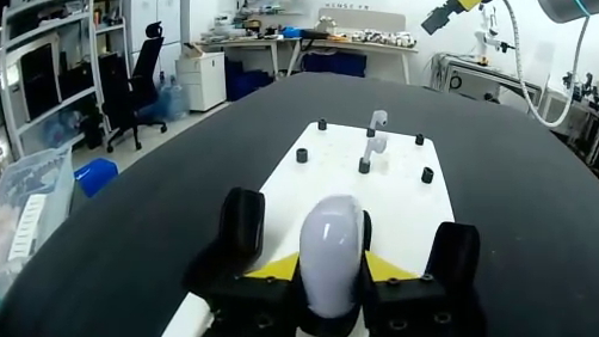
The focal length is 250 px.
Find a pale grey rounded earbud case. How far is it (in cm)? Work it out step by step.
Pixel: (333, 236)
Opposite edges: (300, 254), (361, 257)
Span in pixels = √((361 - 300)² + (257 - 254)²) = 61 px
Real span ≈ 2.4 cm
Distance = focal length · real span / span in pixels = 250 · 2.4 / 61 = 9.8 cm
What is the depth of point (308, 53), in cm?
267.3
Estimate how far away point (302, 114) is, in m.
0.383
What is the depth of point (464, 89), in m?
2.681
